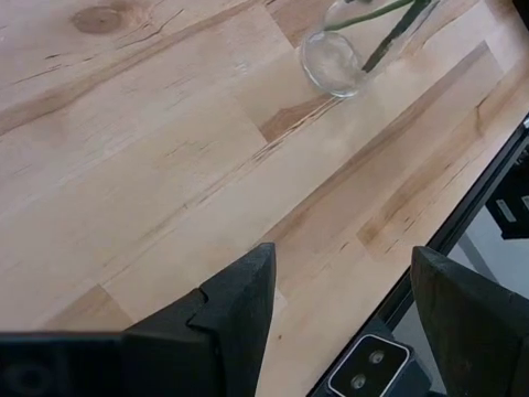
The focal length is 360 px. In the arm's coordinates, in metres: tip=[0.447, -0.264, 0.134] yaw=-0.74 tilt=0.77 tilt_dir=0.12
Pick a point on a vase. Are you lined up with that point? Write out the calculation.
Vase: pixel (362, 34)
Spot straight below the gripper: (225, 270)
Error right in the image: about 0.075 m
Error up in the image: about 0.161 m
Image right, in the arm's axes = (cos(yaw), sin(yaw)) = (cos(-0.74), sin(-0.74)) = (0.738, -0.674)
Image up, in the arm's axes = (-sin(yaw), cos(yaw)) = (0.674, 0.738)
Move = error right * image right + error up * image up = 0.075 * (0.738, -0.674) + 0.161 * (0.674, 0.738) = (0.164, 0.068) m
Goal = tip + move = (0.447, -0.264) + (0.164, 0.068) = (0.611, -0.196) m
Length of the move = sqrt(0.164^2 + 0.068^2) = 0.178 m
Lined up (within 0.02 m)? 0.178 >= 0.02, so no
